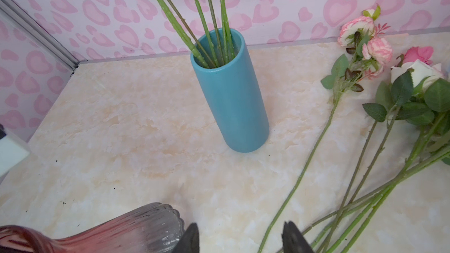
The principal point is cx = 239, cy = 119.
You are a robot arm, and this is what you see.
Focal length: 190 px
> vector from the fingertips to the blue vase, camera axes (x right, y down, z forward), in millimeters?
[-12, -96, 142]
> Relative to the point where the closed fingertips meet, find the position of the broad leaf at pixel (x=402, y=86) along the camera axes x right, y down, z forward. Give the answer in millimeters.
[287, -112, 242]
